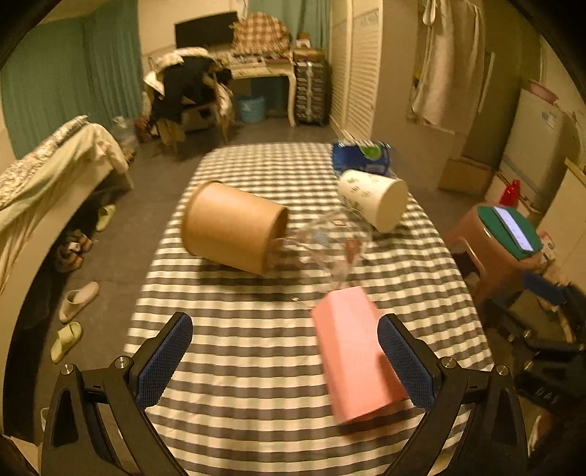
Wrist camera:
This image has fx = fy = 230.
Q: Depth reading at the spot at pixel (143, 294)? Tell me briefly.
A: Around 21.7 cm.
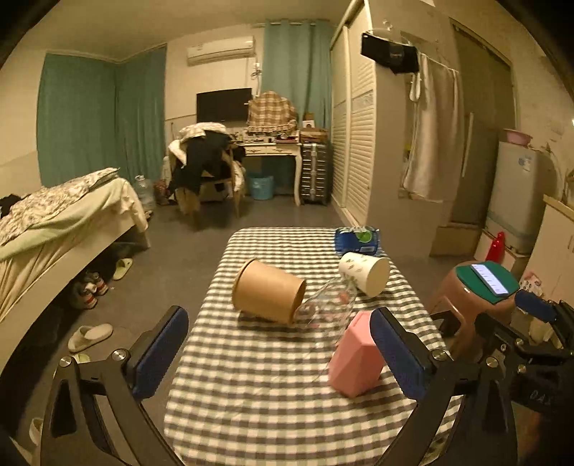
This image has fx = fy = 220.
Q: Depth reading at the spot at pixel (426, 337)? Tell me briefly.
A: Around 26.4 cm.
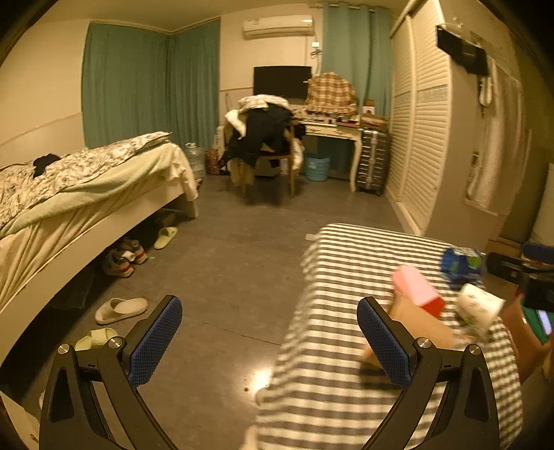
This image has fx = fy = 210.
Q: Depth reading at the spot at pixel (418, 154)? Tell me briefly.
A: Around 128.3 cm.
